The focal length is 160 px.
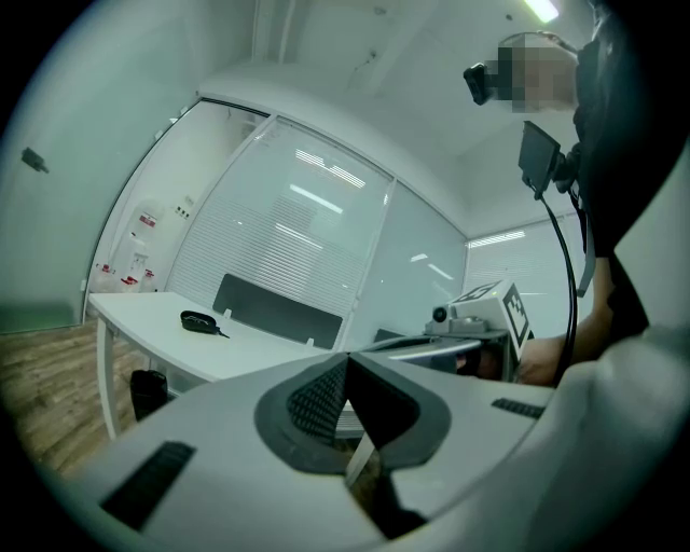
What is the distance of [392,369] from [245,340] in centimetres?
79.6

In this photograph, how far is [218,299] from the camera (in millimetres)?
790

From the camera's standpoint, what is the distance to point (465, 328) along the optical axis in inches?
5.21

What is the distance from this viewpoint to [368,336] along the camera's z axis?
1136 mm

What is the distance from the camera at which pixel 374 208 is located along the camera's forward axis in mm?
1268

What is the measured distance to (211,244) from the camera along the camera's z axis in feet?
2.72

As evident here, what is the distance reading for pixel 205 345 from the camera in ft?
1.45

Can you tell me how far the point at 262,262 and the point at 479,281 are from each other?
210.6 cm

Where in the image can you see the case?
(197, 320)

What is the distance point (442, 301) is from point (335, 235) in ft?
3.98

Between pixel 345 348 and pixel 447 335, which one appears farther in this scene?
pixel 345 348

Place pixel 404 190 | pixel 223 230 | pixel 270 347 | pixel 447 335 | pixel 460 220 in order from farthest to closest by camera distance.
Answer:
pixel 460 220 → pixel 404 190 → pixel 223 230 → pixel 270 347 → pixel 447 335

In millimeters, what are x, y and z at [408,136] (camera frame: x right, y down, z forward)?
(749, -1675, 1529)

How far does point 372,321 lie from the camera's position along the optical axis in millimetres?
1159

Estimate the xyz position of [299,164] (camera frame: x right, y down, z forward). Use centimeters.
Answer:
(-35.1, -84.4, 106.8)

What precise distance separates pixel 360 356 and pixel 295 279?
951 mm

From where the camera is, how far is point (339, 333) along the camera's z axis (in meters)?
1.05

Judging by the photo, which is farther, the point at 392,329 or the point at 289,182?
the point at 392,329
